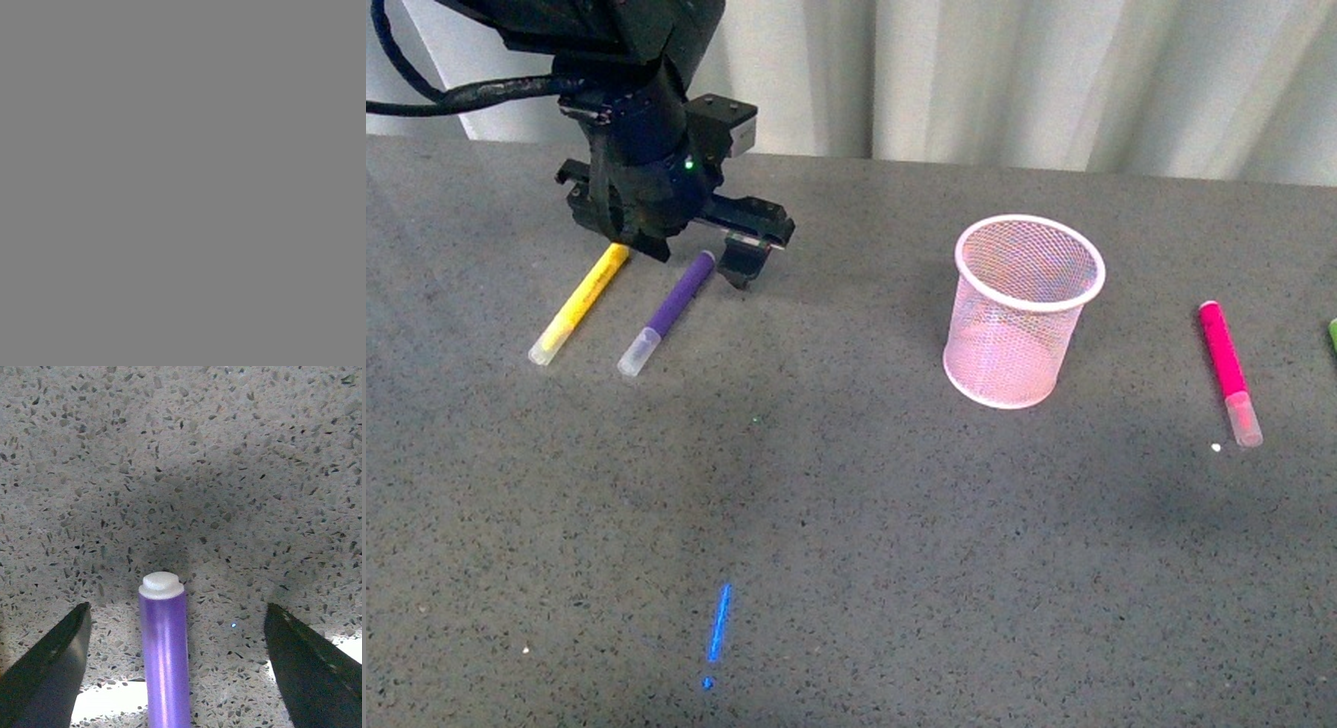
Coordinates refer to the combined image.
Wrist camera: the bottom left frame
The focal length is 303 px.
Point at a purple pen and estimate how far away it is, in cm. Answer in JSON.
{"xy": [163, 656], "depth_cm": 9.7}
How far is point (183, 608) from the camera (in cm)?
9.7
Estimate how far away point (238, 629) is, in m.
0.105
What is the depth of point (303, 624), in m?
0.088
